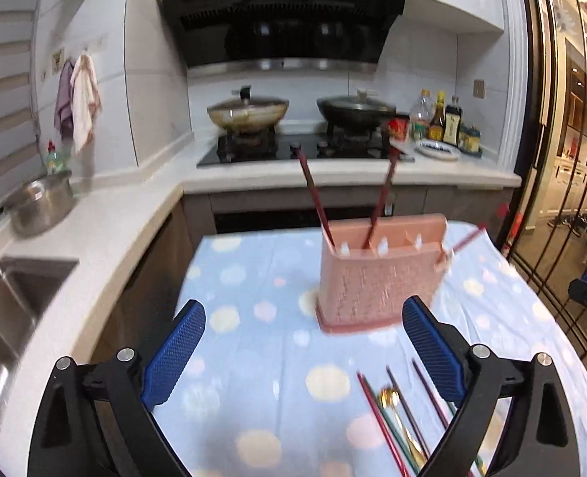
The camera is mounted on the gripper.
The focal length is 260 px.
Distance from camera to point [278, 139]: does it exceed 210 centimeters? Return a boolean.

false

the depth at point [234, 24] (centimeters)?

74.1 centimeters, roughly.

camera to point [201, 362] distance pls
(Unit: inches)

It's 11.8 inches away.

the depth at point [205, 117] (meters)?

Depth: 1.112 meters.

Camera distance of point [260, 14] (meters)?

That's 0.692 meters.

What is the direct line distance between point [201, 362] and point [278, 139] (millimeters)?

956 millimeters

